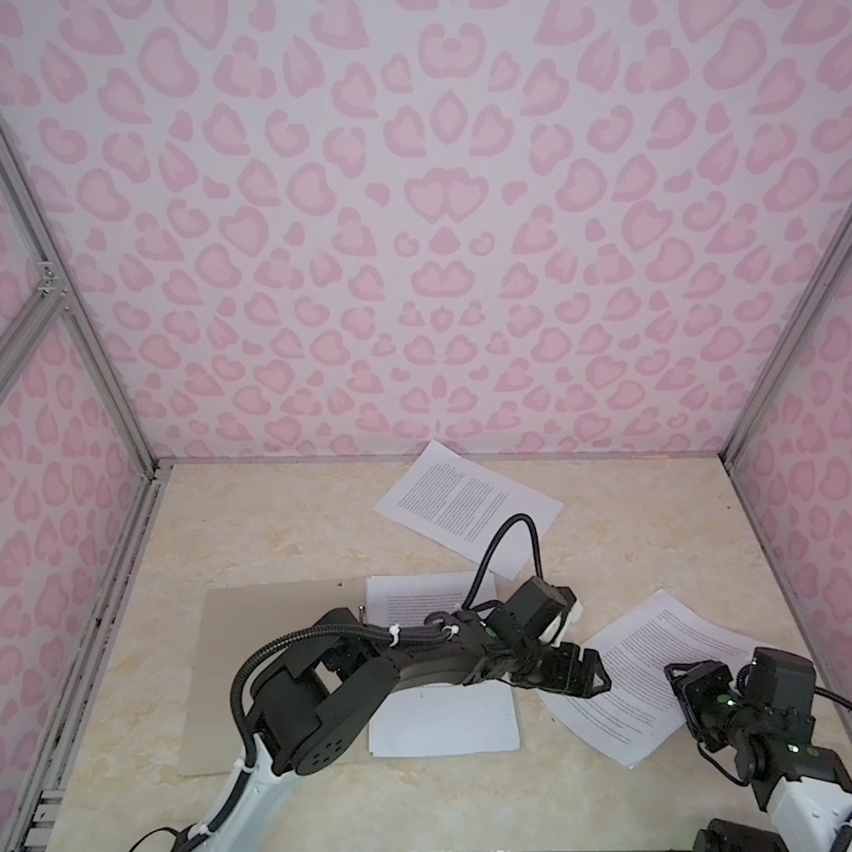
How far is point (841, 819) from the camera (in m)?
0.530
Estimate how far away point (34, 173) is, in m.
0.852
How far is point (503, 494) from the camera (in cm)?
116.9
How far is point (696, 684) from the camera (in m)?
0.758
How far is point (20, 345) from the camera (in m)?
0.834
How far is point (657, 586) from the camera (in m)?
1.039
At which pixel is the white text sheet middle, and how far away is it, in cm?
(434, 497), 117.1 cm
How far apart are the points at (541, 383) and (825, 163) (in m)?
0.503
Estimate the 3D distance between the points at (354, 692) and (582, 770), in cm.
47.5
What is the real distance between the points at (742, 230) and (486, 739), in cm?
84.4
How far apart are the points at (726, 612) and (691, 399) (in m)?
0.414
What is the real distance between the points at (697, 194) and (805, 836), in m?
0.827
